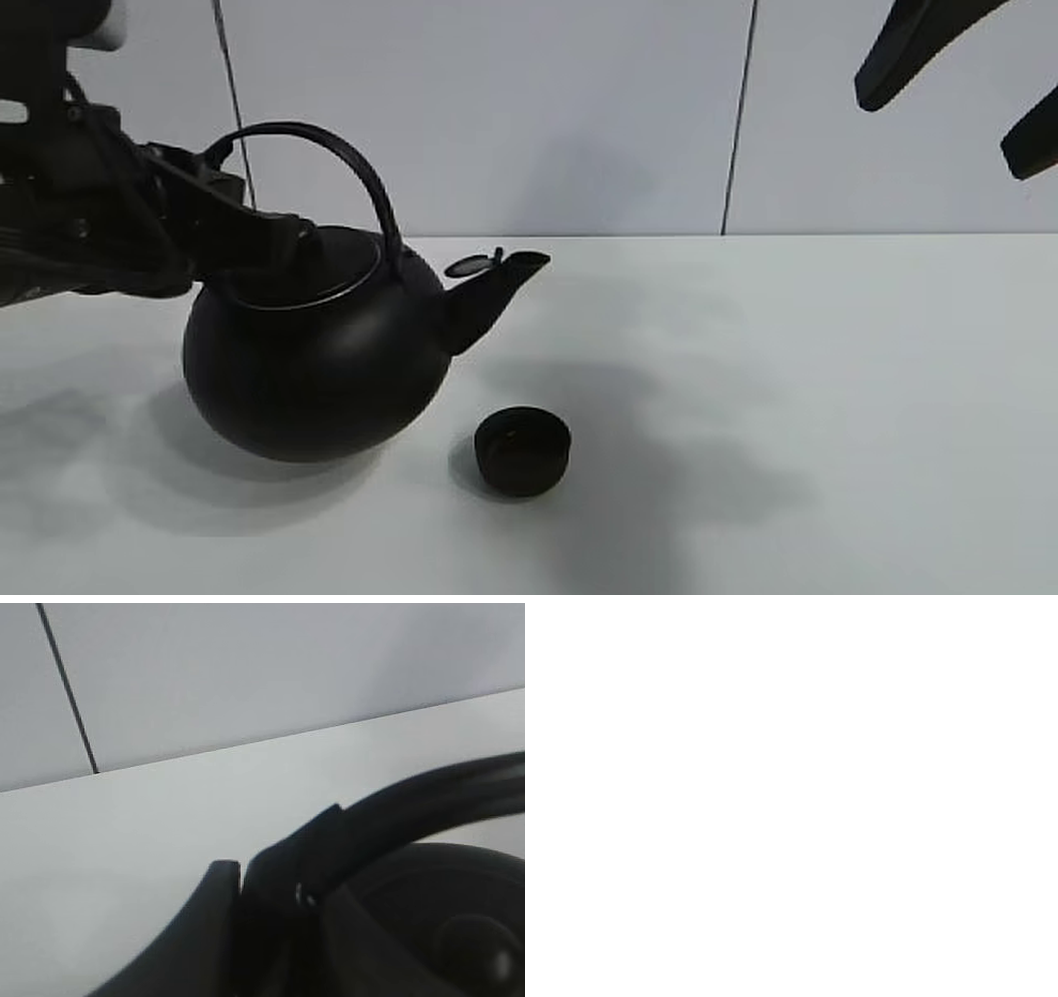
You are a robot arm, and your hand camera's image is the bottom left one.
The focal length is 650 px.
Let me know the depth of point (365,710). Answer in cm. 54.1 centimetres
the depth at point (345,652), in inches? 19.3 inches
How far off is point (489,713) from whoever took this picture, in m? 0.525 metres
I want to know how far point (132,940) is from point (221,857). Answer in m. 0.079 metres
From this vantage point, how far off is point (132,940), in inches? 15.1 inches
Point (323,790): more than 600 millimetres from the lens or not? no
